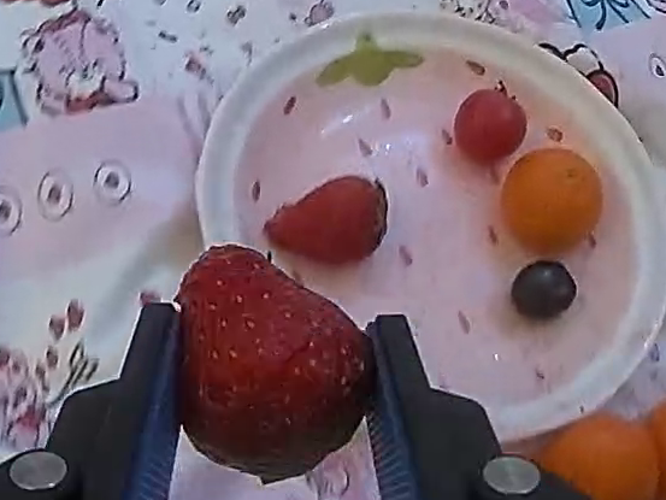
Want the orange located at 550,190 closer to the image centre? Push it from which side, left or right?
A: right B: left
A

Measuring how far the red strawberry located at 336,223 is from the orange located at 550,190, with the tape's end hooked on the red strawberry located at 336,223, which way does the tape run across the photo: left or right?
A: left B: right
B

